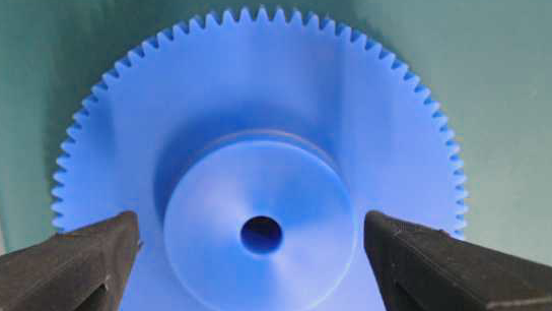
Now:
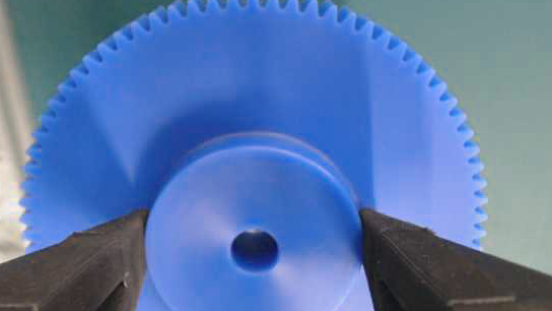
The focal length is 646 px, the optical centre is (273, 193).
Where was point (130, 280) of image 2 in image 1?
moved
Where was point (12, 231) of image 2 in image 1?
out of view
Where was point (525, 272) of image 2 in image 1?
on the gripper
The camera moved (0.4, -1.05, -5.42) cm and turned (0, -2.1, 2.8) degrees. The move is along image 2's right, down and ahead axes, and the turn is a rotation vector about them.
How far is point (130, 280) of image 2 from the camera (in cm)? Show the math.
In image 1: it moved, so can't triangulate
Depth by eye: about 14.9 cm
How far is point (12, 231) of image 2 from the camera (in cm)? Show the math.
In image 1: out of view, so can't triangulate
Depth by eye: about 23.8 cm
